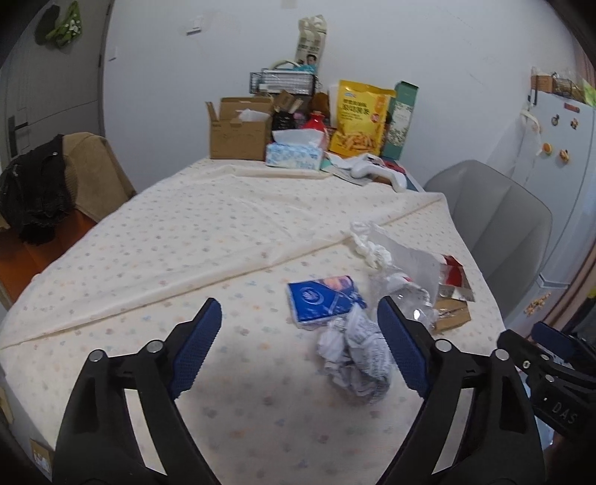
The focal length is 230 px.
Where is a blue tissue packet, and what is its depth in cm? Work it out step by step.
Location: (320, 300)
Endpoints: (290, 305), (361, 296)
Size in the image = √((361 − 290)² + (305 − 296)²) = 72 px
Real size ≈ 7.3 cm
Distance from the camera = focal length × real size / size in the image = 230 × 7.3 / 72 = 23.3 cm
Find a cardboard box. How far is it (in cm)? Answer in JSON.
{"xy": [238, 131], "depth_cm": 56.7}
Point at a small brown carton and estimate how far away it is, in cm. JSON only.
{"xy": [449, 317], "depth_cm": 19.5}
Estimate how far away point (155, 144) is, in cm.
110.7
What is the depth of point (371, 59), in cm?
74.0
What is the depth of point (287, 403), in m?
0.153
